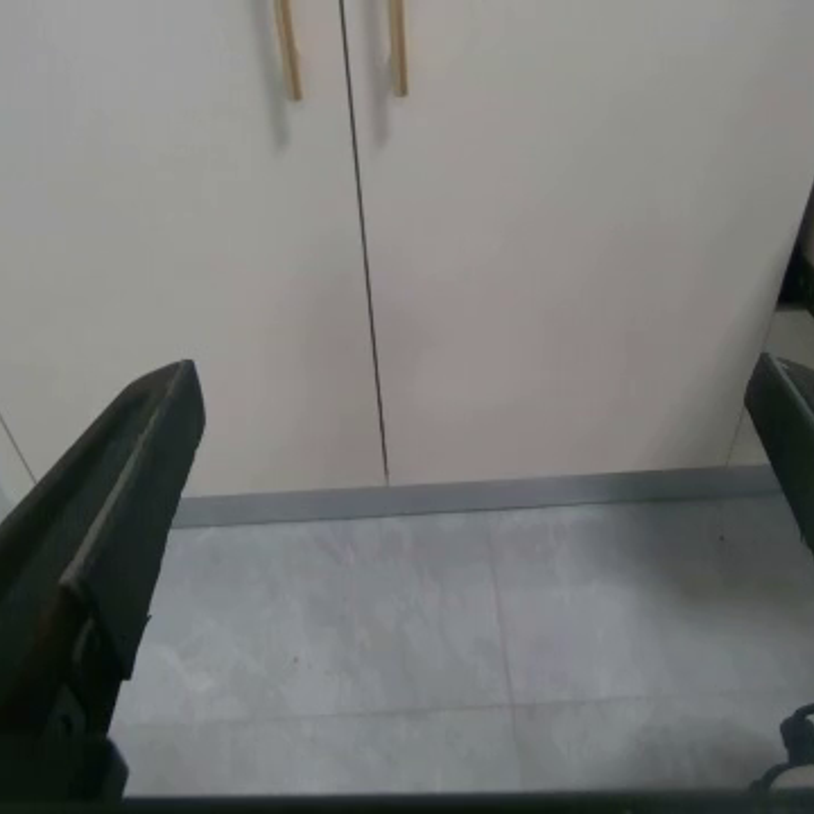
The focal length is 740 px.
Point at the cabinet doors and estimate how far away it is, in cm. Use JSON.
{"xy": [564, 227], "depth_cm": 69.8}
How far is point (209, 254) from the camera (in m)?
0.691
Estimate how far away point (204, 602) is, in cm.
94.6
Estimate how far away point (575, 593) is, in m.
0.938
